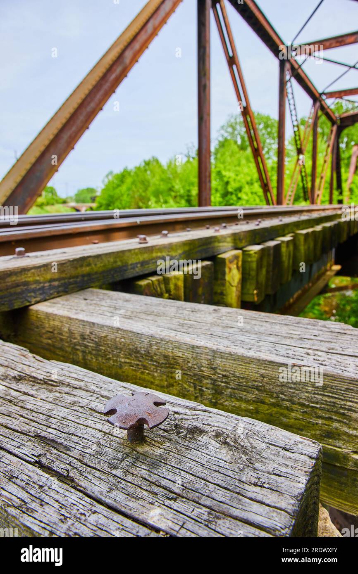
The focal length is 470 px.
Query: Depth reading at the mossy wooden beam @ [254, 273]?
Result: Its depth is about 2.04 metres.
